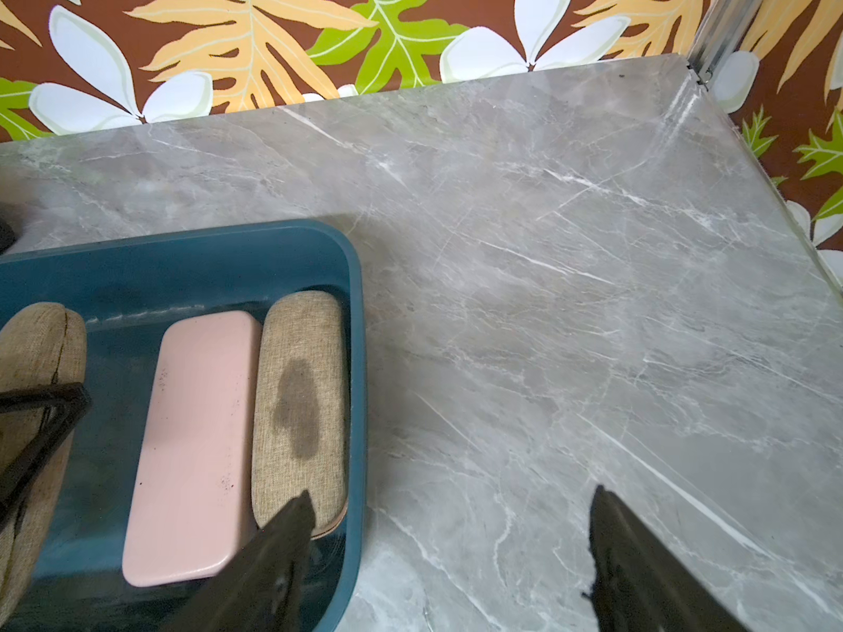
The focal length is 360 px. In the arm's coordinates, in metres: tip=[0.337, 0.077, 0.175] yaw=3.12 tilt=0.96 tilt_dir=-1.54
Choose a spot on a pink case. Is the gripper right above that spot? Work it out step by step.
Pink case: at (195, 437)
Spot straight below the gripper: (459, 519)
Gap right in the image ≈ -0.174 m
Gap up in the image ≈ 0.042 m
Image right, in the arm's axes = (cos(yaw), sin(yaw)) = (cos(3.12), sin(3.12)) = (-1.000, 0.022)
Image up, in the arm's axes = (-sin(yaw), cos(yaw)) = (-0.022, -1.000)
Move = gap right · image right + gap up · image up = -0.174 · (-1.000, 0.022) + 0.042 · (-0.022, -1.000) = (0.173, -0.046) m
New position = tip + move = (0.337, 0.077) + (0.173, -0.046) = (0.510, 0.031) m
Distance to move = √(0.173² + (-0.046)²) = 0.179 m
Lined up (within 0.02 m)? 0.179 ≥ 0.02, so no
